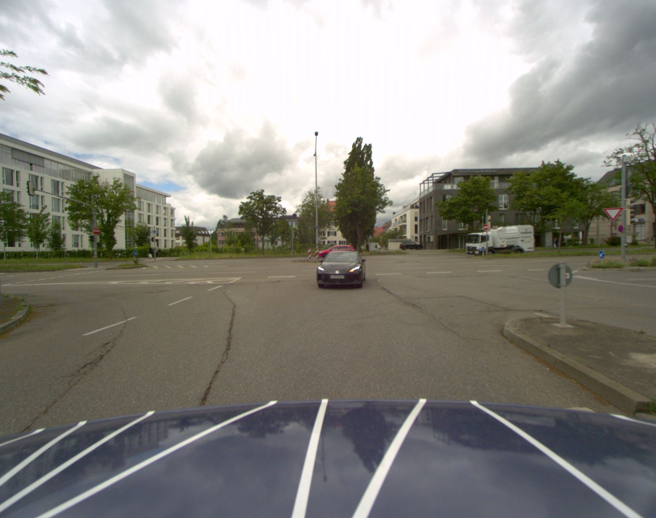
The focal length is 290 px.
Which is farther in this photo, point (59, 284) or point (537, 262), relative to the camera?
point (537, 262)

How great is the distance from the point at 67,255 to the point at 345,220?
41385 mm

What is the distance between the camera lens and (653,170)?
28171 millimetres

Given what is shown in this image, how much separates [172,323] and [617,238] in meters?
55.9

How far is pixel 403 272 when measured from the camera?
616 inches

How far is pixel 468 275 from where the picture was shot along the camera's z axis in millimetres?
13482

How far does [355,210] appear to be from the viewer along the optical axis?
36.9 metres

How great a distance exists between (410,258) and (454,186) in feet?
102

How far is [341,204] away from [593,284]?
96.6ft

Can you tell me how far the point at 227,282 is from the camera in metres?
15.2

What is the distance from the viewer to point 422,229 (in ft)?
192

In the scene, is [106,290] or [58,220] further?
[58,220]

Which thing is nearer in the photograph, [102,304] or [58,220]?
[102,304]

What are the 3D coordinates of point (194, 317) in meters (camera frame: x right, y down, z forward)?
(-3.40, 1.50, 7.40)

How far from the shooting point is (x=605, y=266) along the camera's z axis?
1534cm

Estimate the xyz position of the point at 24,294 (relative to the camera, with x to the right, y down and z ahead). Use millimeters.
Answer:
(-13366, 1561, 12717)

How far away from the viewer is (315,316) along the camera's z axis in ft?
24.2

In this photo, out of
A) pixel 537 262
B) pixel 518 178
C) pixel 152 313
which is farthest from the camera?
pixel 518 178

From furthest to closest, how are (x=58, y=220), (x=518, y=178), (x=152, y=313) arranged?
(x=58, y=220) → (x=518, y=178) → (x=152, y=313)

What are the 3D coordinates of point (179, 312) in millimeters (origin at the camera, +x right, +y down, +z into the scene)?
(-4151, 1489, 8089)

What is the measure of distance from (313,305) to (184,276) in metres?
12.6

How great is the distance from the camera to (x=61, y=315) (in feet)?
27.0

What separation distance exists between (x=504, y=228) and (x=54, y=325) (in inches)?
1307
